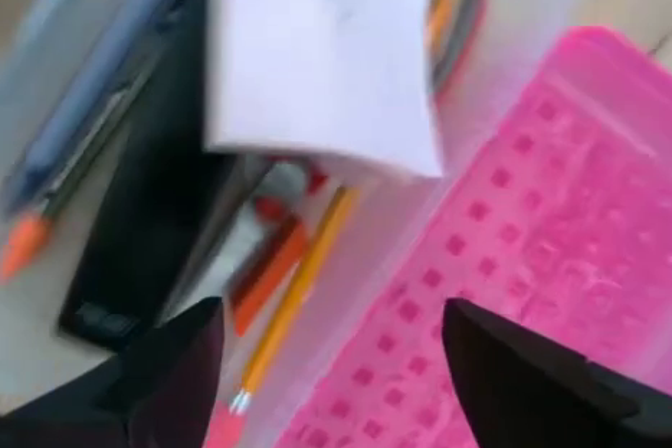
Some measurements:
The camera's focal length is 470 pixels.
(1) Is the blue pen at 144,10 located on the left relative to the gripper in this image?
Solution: Yep
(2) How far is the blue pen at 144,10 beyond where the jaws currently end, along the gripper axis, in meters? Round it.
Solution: 0.08 meters
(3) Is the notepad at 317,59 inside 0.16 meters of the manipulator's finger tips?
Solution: Yep
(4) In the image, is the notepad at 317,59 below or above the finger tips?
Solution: Above
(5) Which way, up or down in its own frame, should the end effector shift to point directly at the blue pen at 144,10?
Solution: Up
